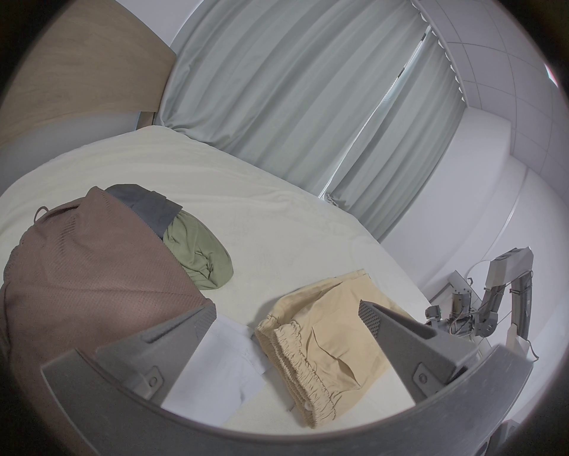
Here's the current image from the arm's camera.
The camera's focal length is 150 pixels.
From where this photo was taken, how far away is the point at (196, 182)?
A) 416 millimeters
B) 858 millimeters
C) 202 millimeters

A)

Which sits further from the lens, the point at (402, 152) or the point at (361, 276)?
A) the point at (361, 276)
B) the point at (402, 152)

B)

From where the camera sits, does the point at (412, 172) lie nearer than the point at (376, 333)?
A) Yes
B) No

B)

